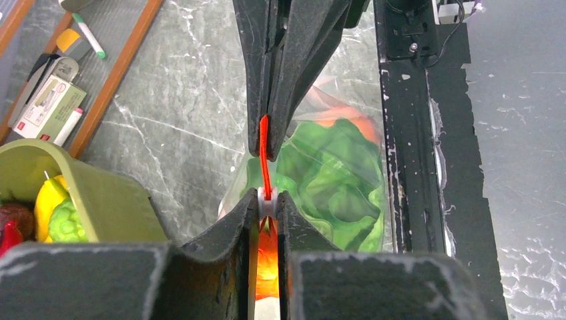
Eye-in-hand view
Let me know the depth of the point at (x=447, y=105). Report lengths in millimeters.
393

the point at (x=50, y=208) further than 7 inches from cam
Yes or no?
Yes

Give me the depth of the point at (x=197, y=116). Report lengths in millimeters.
470

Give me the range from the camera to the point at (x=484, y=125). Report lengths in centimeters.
37.9

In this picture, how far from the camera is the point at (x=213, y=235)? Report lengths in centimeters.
8.7

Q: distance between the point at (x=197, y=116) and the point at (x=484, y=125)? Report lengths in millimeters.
417

